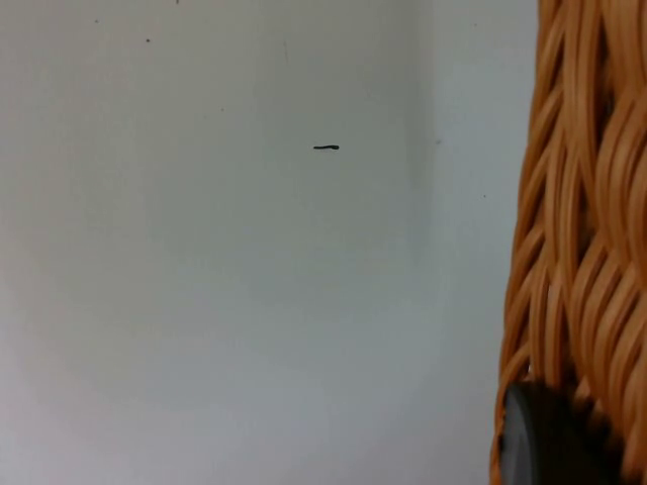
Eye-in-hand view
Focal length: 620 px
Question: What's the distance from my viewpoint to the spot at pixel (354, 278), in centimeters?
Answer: 34.8

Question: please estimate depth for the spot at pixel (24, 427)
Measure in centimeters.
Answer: 29.4

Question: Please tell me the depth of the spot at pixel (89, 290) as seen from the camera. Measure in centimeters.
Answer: 29.2

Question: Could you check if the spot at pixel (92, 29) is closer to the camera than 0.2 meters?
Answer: No

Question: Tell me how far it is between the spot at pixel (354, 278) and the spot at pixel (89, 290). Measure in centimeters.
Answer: 13.8

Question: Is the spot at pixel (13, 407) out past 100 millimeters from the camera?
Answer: Yes

